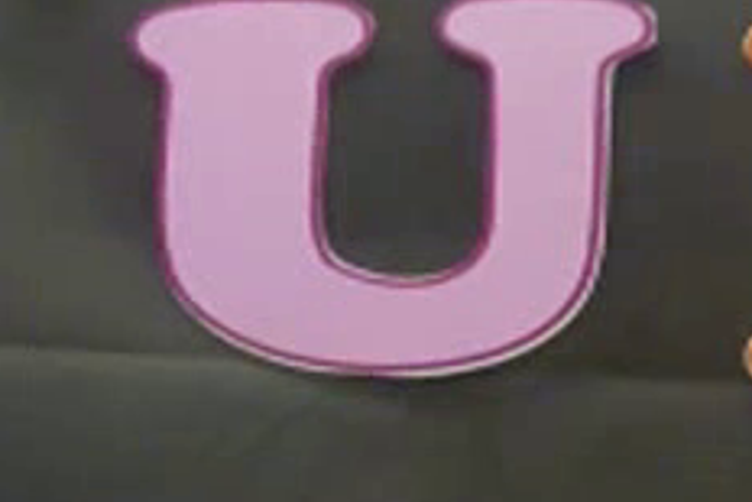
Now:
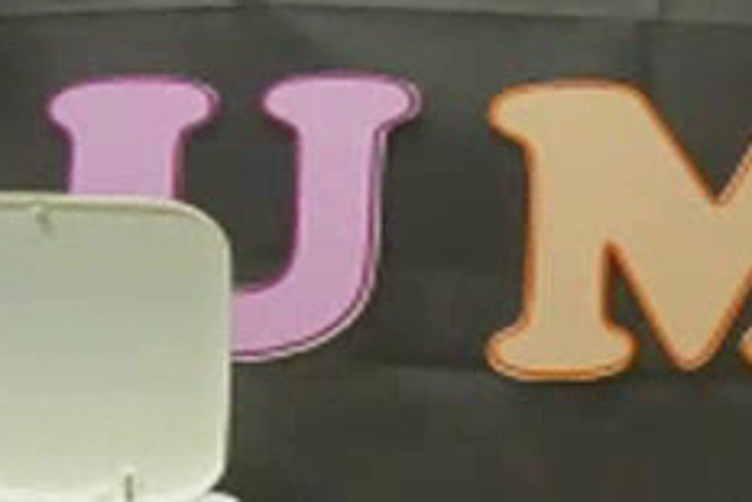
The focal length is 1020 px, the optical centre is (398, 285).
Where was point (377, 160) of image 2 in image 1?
[602, 104]
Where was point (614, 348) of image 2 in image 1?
out of view
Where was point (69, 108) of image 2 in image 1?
[163, 40]
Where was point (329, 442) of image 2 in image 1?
[524, 481]
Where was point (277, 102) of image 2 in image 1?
[460, 26]
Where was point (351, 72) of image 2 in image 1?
out of view
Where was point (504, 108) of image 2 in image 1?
out of view
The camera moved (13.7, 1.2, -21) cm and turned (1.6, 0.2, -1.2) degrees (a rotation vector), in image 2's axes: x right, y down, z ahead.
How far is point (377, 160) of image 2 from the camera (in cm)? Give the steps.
Match in image 1: (602, 104)
Lens distortion: too large to triangulate
Depth ≈ 81.2 cm
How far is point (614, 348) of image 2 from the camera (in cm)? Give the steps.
Match in image 1: out of view, so can't triangulate
Depth ≈ 79.4 cm
